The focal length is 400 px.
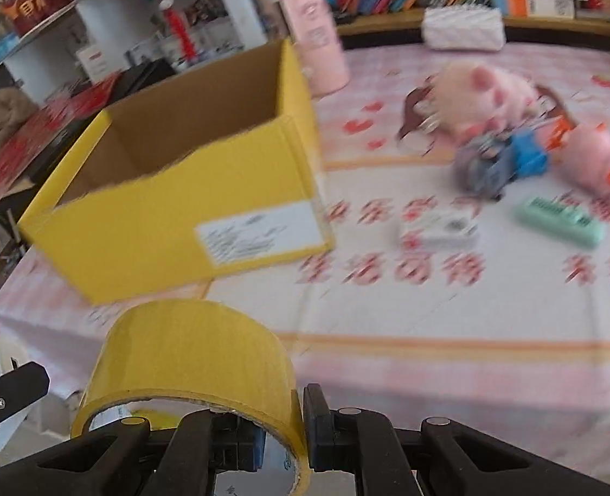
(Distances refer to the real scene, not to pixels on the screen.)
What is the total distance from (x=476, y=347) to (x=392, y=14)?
642 mm

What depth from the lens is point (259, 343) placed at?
119 mm

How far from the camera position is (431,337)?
23.7cm

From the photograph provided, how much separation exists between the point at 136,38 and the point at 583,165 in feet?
3.40

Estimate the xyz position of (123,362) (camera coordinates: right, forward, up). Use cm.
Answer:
(-5.0, 10.1, -3.1)

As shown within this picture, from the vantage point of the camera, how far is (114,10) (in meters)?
0.82

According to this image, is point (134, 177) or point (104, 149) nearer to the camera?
point (104, 149)

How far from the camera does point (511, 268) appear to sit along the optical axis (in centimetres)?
25.4

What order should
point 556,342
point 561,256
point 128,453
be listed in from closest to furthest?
point 128,453, point 556,342, point 561,256

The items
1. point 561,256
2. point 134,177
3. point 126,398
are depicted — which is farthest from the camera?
point 134,177

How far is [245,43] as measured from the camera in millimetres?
686

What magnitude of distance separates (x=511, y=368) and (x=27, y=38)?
125.5cm

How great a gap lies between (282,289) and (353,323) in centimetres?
6.4

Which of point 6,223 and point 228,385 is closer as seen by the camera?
point 228,385

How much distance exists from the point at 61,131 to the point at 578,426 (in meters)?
0.93

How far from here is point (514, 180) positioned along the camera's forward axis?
31.3 centimetres

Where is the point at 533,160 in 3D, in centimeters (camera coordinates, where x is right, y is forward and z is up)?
(19.1, 29.6, 7.8)

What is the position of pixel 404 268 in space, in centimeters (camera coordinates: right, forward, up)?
(7.0, 28.1, -1.3)

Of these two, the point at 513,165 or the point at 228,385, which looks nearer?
the point at 228,385

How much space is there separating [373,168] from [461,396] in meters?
0.23

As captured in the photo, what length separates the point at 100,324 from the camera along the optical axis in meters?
0.33

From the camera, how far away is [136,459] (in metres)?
0.07

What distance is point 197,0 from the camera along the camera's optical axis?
2.809 feet
